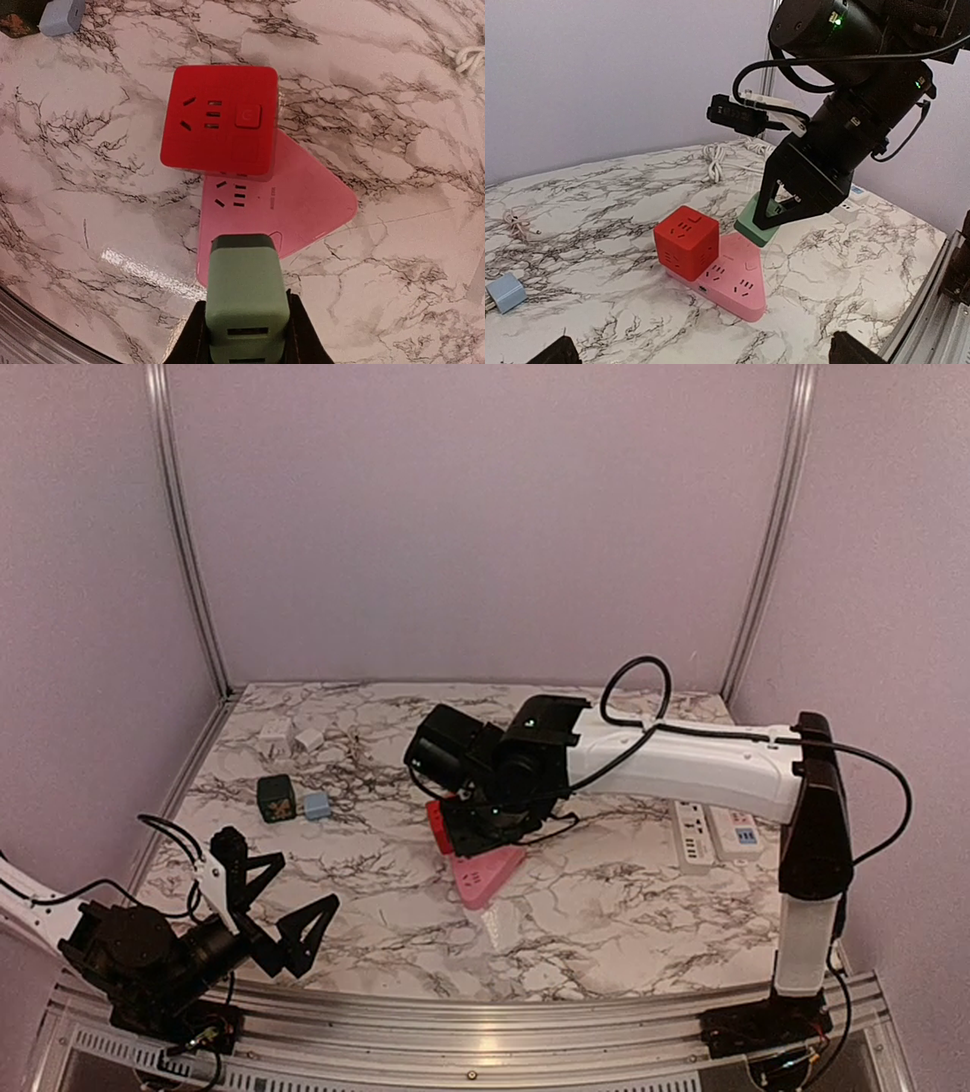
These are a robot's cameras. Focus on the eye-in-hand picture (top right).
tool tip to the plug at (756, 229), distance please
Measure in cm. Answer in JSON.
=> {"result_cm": 21.7}
